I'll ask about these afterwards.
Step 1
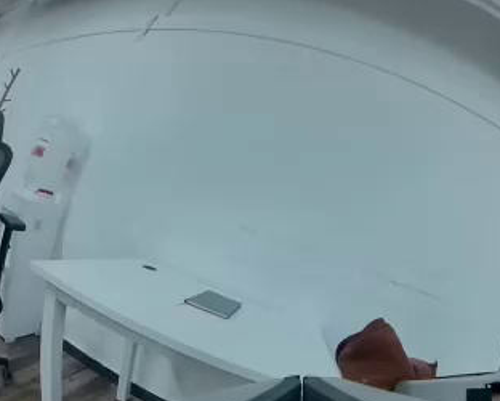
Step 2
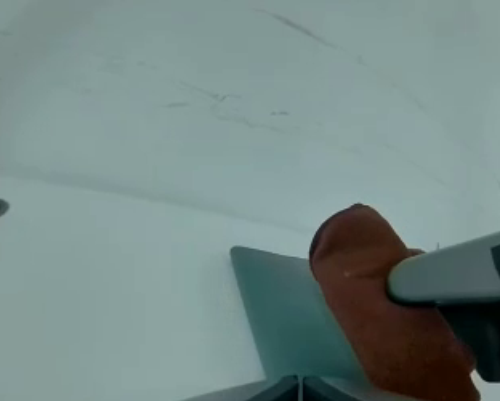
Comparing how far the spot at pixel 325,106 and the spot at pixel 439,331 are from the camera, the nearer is the spot at pixel 439,331.
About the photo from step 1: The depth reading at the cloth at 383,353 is 15.5 cm.
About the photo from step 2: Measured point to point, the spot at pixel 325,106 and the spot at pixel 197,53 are 21.1 cm apart.
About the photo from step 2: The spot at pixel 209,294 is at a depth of 21.2 cm.
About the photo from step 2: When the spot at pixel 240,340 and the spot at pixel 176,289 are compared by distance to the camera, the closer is the spot at pixel 240,340.
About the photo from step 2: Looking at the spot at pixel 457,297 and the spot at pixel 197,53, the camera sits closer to the spot at pixel 457,297.
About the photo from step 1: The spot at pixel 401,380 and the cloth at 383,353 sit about 2.8 cm from each other.
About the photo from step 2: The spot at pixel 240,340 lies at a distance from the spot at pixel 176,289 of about 7.5 cm.
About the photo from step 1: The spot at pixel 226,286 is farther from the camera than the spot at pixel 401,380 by 98.5 cm.
